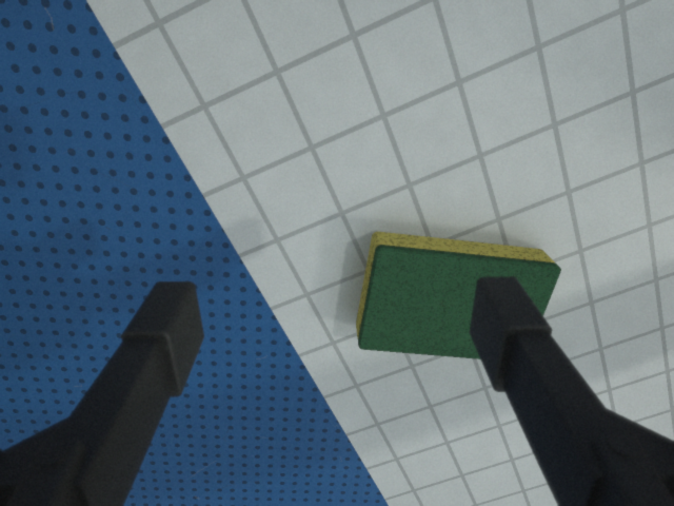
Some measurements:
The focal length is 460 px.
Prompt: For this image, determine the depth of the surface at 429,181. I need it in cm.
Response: 25.1

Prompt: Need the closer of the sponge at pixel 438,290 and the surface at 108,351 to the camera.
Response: sponge at pixel 438,290

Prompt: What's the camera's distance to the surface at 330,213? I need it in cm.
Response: 25.7

